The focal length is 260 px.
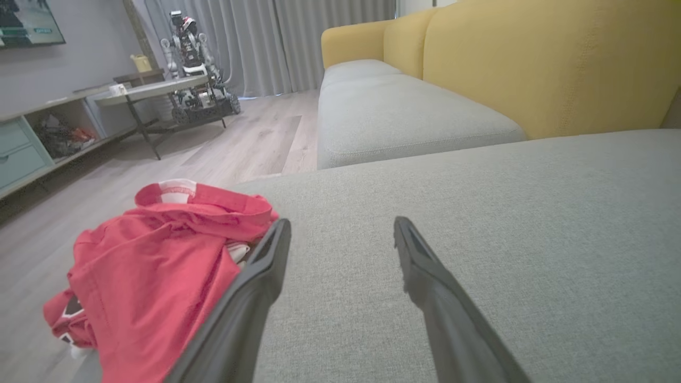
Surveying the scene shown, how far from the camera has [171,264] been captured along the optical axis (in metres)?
0.243

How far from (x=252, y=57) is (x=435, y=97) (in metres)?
3.080

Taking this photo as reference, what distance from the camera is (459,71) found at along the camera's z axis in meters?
1.061

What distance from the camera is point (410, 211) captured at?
33.8 centimetres

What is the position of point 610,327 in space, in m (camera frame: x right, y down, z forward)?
(0.217, 0.115, 0.192)

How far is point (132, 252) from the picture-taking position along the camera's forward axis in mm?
226

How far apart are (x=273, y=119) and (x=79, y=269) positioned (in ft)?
7.391

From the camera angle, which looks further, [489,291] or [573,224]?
[573,224]

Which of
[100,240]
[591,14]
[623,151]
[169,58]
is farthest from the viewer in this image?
[169,58]

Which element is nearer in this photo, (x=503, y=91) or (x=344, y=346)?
(x=344, y=346)

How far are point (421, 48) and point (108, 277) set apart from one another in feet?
5.624

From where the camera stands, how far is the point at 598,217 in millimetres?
284

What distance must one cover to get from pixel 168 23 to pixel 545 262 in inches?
152.69

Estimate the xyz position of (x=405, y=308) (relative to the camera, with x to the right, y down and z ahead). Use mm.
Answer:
(60, 112, 231)

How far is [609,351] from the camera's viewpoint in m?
0.180

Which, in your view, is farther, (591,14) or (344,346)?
(591,14)

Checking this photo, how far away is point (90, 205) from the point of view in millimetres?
1337

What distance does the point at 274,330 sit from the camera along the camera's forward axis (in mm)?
232

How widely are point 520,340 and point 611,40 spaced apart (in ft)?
2.233

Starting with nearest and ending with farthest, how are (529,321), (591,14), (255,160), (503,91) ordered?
(529,321)
(591,14)
(503,91)
(255,160)

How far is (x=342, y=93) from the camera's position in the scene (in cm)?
117.3

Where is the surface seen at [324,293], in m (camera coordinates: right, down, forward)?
(-0.013, 0.108, 0.255)

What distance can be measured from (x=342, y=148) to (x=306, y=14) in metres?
3.165
